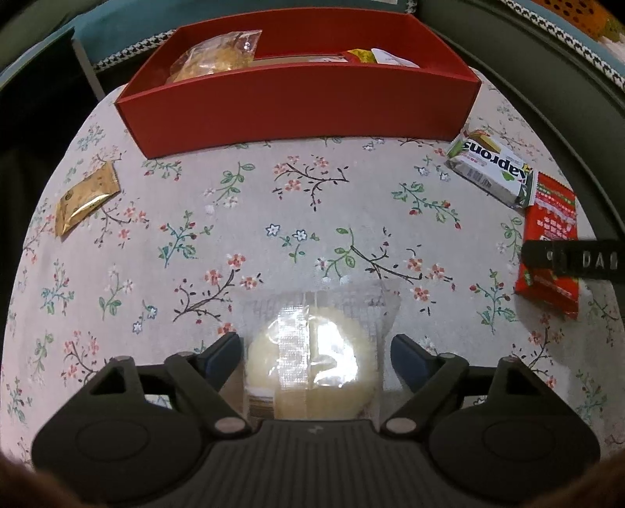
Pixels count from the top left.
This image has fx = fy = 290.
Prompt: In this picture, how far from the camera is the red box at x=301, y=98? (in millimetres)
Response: Depth: 180 mm.

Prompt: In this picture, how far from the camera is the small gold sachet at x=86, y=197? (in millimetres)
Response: Depth: 191 mm.

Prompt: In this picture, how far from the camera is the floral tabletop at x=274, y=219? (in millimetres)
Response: Depth: 187 mm.

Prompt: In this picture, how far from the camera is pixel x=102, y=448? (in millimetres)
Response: Depth: 41 mm.

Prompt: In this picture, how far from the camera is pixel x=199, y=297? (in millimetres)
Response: Depth: 166 mm.

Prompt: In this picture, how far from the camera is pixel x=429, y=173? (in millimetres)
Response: Depth: 203 mm.

